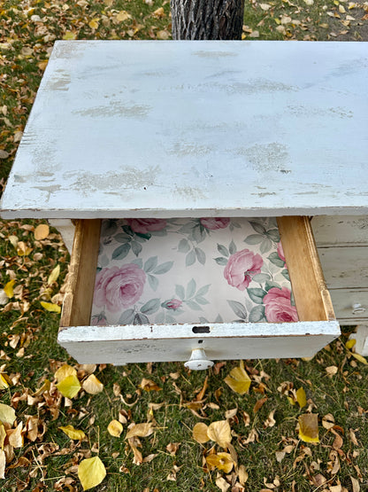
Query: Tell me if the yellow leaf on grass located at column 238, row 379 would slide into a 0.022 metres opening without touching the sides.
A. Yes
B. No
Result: B
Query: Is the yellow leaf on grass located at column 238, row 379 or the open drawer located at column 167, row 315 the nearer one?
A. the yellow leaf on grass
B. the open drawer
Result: B
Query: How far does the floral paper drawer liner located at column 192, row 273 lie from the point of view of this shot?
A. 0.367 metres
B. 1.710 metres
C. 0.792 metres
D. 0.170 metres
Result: C
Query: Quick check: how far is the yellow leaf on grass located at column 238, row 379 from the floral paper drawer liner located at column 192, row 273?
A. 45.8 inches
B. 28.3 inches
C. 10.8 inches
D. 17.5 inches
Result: C
